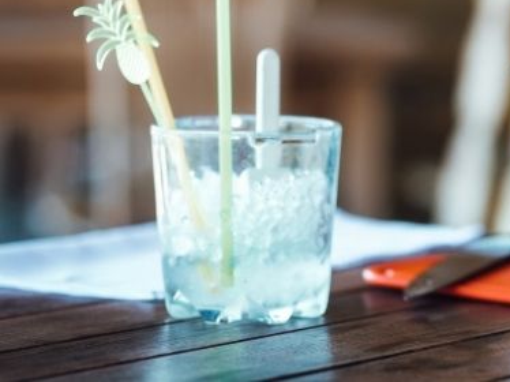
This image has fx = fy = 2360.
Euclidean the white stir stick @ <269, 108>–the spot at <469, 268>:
0.17 m
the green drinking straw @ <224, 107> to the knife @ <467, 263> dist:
0.20 m
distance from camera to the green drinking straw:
1.28 m
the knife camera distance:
1.40 m
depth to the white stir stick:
1.30 m
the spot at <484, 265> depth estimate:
1.40 m
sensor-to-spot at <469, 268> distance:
1.39 m
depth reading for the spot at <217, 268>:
1.28 m
